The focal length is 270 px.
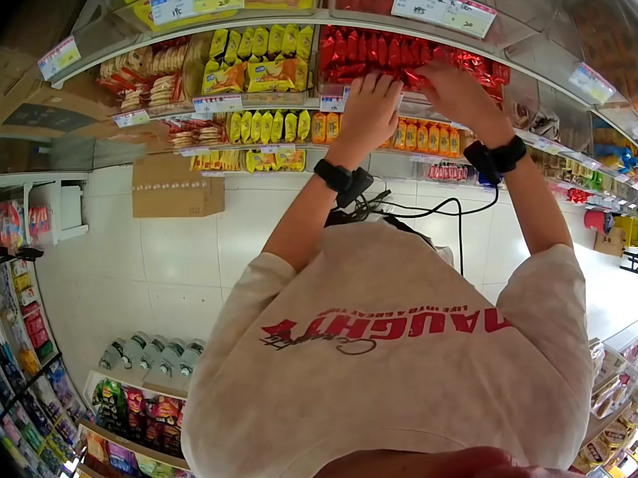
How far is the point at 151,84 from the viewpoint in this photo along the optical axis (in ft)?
1.496

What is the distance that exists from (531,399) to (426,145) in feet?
2.506

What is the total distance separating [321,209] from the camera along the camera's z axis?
410 mm

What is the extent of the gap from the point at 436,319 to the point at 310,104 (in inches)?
19.46

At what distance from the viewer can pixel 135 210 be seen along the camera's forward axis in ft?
4.052

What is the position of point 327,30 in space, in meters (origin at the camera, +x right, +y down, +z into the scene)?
(-0.002, -0.395, 0.401)

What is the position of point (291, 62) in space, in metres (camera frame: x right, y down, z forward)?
(-0.070, -0.351, 0.457)

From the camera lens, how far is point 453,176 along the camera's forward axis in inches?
42.95

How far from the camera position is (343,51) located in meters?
0.410

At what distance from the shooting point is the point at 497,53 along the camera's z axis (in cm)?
25.1

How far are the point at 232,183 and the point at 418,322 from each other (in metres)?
1.404

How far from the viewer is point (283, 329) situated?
298 millimetres

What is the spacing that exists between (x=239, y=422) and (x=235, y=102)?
0.509 metres

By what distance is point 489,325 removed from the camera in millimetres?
234

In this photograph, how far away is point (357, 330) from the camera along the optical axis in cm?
27.5

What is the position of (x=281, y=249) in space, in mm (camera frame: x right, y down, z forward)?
(-56, 16, 403)

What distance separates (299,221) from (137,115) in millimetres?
456

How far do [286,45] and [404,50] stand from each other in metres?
0.244
